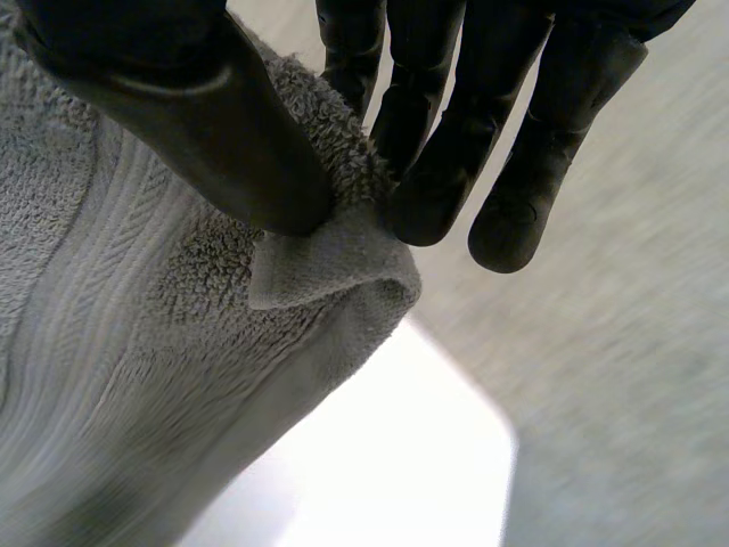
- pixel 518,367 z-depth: 70.4 cm
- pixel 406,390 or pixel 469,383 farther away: Pixel 469,383
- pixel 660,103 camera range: 55.0 cm
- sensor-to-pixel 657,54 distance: 53.9 cm
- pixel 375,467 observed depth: 48.5 cm
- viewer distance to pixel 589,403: 67.4 cm
